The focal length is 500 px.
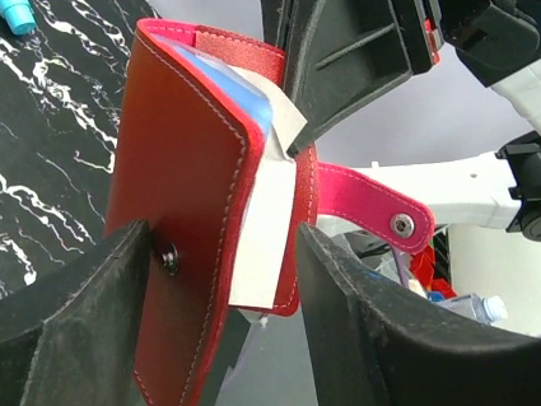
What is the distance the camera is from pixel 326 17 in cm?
20.1

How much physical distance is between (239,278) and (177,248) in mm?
44

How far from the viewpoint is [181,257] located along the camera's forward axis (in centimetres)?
13.9

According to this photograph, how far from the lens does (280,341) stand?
617 mm

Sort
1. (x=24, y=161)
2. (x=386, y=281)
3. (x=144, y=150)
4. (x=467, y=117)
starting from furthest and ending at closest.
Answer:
1. (x=467, y=117)
2. (x=24, y=161)
3. (x=144, y=150)
4. (x=386, y=281)

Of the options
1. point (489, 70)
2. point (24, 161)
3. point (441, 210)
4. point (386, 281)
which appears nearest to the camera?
point (386, 281)

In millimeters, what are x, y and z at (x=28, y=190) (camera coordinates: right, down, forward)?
(-217, -11, 430)

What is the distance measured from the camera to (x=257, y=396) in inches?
21.68

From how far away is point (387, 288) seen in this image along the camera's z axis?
97 mm

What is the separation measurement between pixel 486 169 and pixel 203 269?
0.438m

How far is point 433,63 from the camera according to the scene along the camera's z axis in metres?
0.220

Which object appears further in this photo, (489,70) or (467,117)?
(467,117)

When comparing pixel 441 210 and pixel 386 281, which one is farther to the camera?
pixel 441 210

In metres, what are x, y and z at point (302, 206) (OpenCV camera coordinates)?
(0.012, 0.001, 0.196)

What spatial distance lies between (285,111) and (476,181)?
369 mm

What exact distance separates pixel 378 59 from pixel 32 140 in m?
0.360

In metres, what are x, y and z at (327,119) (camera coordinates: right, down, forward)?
(0.022, -0.033, 0.198)

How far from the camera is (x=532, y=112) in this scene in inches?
15.20

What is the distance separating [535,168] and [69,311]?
1.659 ft

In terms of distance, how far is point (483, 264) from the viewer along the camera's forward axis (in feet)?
9.395

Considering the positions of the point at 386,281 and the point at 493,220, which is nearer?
the point at 386,281

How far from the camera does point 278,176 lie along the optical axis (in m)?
0.184

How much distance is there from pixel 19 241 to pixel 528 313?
9.030ft
